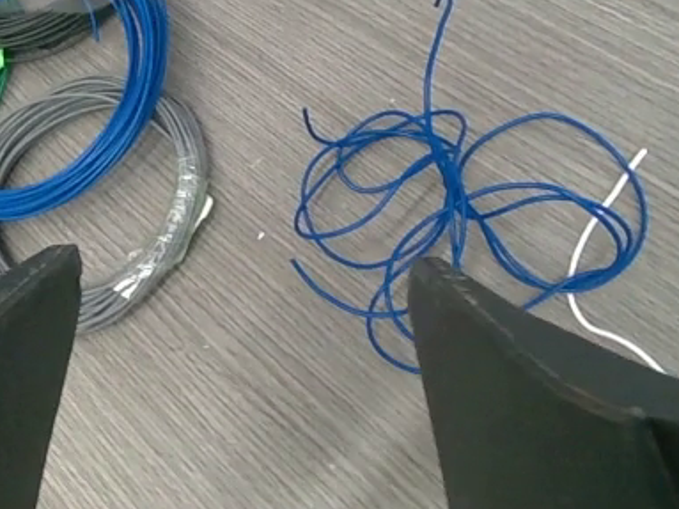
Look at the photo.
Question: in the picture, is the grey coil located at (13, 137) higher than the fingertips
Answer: Yes.

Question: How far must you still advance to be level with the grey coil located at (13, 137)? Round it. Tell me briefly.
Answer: 14 cm in the pointing direction.

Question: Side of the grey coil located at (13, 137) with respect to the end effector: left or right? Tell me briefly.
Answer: Left, no doubt.

